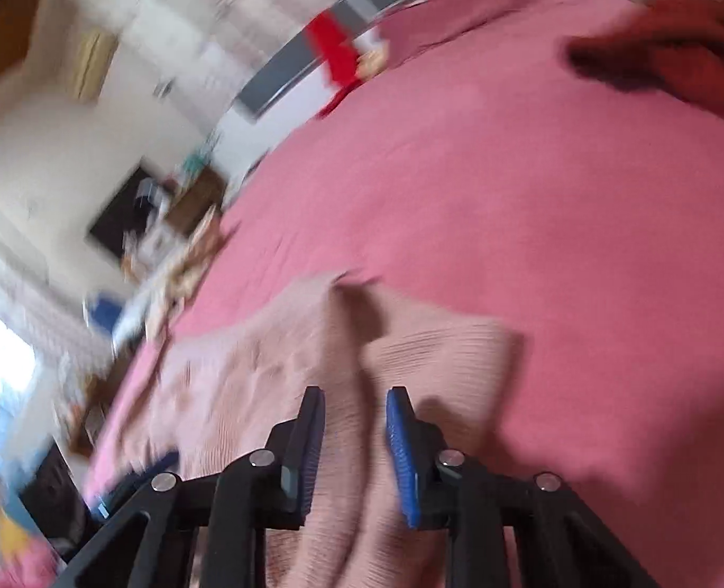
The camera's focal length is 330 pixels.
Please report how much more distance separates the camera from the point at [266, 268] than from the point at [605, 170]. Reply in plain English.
10.3 in behind.
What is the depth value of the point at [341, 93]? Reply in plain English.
Roughly 48.7 in.
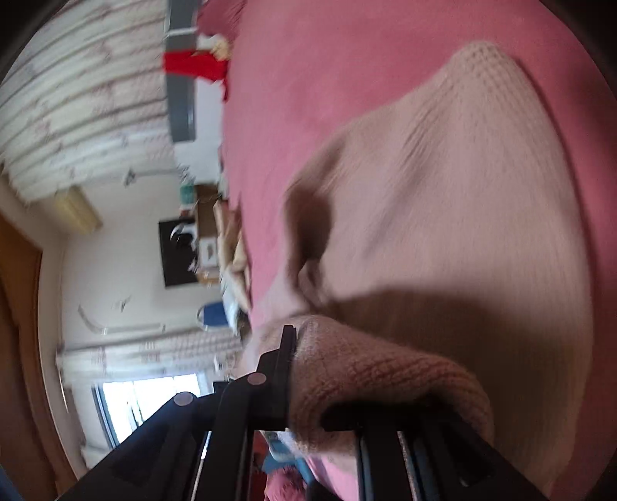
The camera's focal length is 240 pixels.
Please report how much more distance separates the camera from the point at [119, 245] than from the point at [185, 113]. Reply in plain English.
29.3 in behind.
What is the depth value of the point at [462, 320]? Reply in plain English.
Roughly 3.0 in.
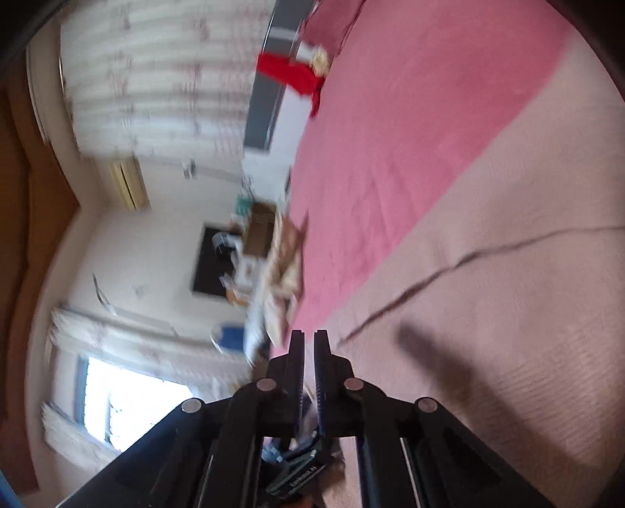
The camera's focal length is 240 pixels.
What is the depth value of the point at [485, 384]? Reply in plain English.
Roughly 3.6 in.
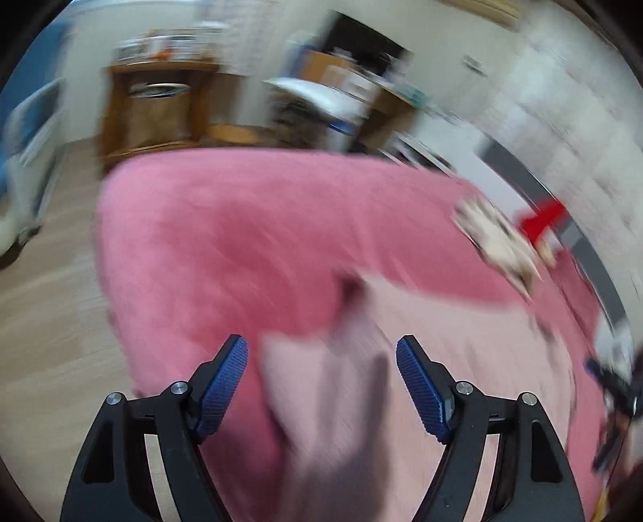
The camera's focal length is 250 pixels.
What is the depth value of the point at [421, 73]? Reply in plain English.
Roughly 58.8 in.
